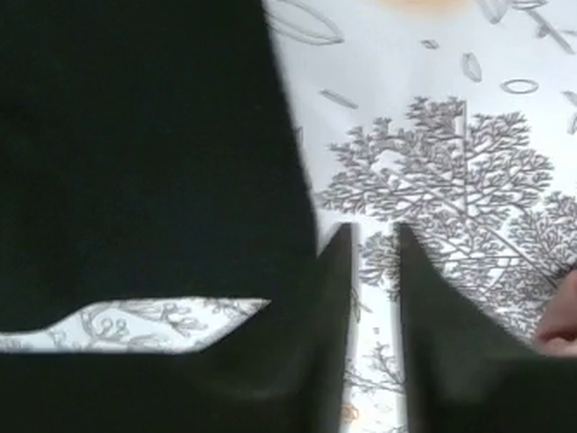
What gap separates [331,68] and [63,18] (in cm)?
5.9

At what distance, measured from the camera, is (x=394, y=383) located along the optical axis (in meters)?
0.243

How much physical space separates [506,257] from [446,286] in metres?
0.094

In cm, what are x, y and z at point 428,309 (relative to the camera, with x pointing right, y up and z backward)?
(1.9, -1.3, -9.4)

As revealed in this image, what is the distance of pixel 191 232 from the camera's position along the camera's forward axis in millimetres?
194

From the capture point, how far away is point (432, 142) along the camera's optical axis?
0.537 feet

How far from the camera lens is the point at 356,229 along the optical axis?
7.48 inches

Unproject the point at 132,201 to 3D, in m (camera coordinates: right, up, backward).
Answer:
(-0.041, 0.004, -0.187)

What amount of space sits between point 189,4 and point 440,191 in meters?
0.078

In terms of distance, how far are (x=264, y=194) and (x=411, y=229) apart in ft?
0.136

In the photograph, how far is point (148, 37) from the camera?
0.151 meters

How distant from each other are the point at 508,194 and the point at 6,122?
126mm

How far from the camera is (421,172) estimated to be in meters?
0.171

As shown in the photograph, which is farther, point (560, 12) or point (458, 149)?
point (458, 149)

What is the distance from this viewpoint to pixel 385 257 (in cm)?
19.7

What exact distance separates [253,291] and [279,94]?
73 mm

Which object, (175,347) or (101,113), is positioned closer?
(101,113)

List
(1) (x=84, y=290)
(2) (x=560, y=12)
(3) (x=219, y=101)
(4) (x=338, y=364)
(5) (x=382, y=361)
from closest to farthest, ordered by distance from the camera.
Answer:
(4) (x=338, y=364) → (2) (x=560, y=12) → (3) (x=219, y=101) → (1) (x=84, y=290) → (5) (x=382, y=361)

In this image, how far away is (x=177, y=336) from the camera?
0.791 feet

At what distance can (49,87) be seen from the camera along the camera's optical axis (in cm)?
16.5

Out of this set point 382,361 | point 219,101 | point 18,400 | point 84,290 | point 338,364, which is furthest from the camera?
point 382,361

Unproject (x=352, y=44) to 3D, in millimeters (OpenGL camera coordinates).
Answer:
(14, 38, -148)

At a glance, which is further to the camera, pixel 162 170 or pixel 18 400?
pixel 162 170
